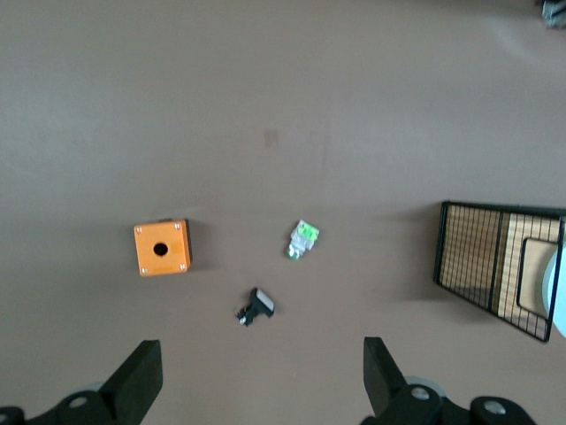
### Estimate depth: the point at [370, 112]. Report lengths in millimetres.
598 millimetres

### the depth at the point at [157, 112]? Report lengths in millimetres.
557 millimetres

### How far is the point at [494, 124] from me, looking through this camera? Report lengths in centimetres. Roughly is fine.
63 centimetres

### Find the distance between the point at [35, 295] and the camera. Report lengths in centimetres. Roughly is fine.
57 centimetres

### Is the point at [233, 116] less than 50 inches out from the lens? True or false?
true

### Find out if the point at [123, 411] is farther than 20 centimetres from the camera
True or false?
false

